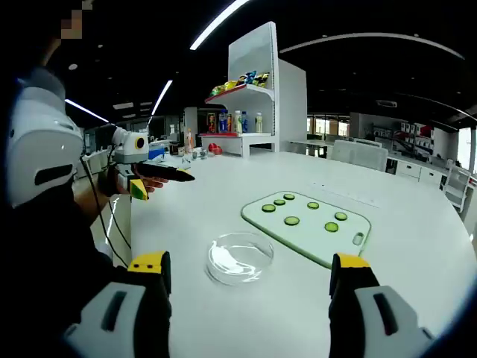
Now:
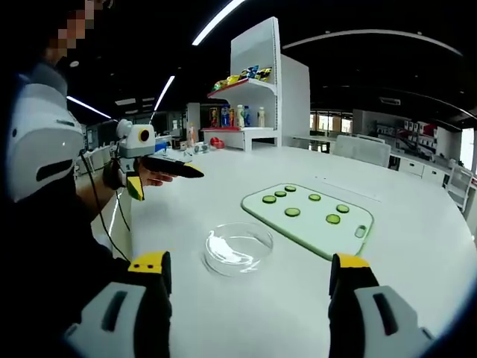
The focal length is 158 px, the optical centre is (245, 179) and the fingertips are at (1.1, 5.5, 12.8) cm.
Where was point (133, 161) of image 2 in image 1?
[130, 167]
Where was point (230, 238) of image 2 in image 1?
[232, 247]
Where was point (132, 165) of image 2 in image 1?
[130, 170]
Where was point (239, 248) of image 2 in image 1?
[241, 258]
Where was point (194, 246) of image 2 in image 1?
[197, 256]
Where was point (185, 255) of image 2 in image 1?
[189, 264]
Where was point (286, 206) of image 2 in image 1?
[285, 215]
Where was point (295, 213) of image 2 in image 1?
[294, 222]
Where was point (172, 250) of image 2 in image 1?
[172, 253]
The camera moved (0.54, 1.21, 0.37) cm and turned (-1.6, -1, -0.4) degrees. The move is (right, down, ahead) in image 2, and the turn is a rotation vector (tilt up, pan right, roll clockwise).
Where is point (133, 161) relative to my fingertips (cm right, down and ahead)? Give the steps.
In image 1: (130, 167)
Lens distortion: too large to triangulate
Depth ~ 24.0 cm
Right of the camera ~ -21.0 cm
Down from the camera ~ -3.5 cm
From the fingertips = (right, down, depth) - fingertips = (-21.0, -3.5, 24.0) - (1.1, 5.5, 12.8) = (-22.1, -9.0, 11.2) cm
Between the fingers? no
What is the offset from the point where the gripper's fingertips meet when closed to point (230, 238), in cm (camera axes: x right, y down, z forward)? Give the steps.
In image 1: (232, 247)
Lens distortion: small
Without the rotation = (232, 247) rotated by (1.6, 1, 0.4) degrees = (234, 242)
Disparity in x = 234 - 230 = 4 px, too small to triangulate
Depth ~ 25.8 cm
Right of the camera ~ -2.6 cm
Down from the camera ~ 10.1 cm
From the fingertips = (right, down, depth) - fingertips = (-2.6, 10.1, 25.8) - (1.1, 5.5, 12.8) = (-3.7, 4.6, 13.0) cm
Between the fingers? no
